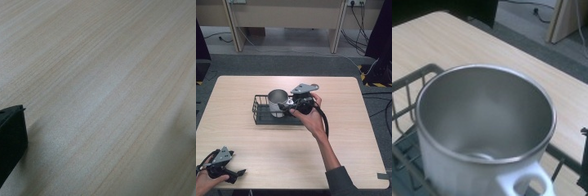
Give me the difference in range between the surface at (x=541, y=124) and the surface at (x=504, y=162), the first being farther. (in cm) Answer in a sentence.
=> The depth offset of the surface at (x=541, y=124) relative to the surface at (x=504, y=162) is 4.7cm.
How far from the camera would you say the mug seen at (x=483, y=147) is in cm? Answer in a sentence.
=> The mug seen at (x=483, y=147) appears at a camera distance of 23.7cm.
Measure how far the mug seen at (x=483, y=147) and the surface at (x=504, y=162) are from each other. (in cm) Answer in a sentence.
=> The distance of the mug seen at (x=483, y=147) from the surface at (x=504, y=162) is about 9.7cm.
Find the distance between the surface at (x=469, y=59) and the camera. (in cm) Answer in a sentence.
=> The distance between the lens and the surface at (x=469, y=59) is 47.1cm.
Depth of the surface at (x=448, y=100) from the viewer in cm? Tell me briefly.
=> The surface at (x=448, y=100) sits 20.5cm from the camera.
